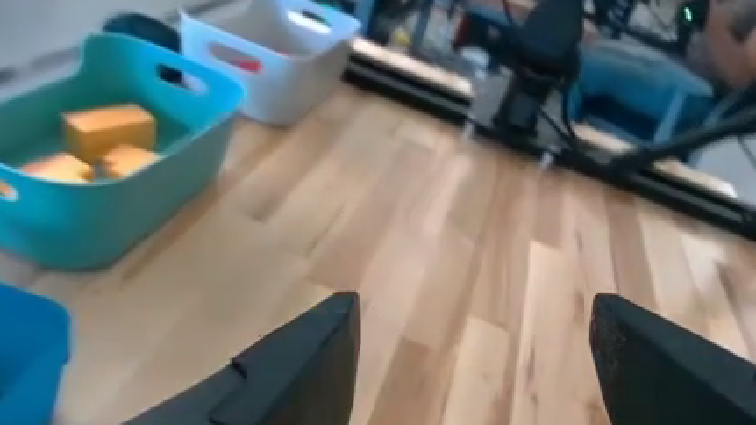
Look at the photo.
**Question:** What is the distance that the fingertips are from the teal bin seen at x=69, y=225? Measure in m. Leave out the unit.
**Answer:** 0.311

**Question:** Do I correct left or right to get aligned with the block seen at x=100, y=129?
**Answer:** left

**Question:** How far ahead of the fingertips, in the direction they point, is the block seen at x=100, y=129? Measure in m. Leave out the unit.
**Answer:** 0.337

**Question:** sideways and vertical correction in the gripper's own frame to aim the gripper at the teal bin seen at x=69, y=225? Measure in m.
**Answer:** left by 0.222, down by 0.058

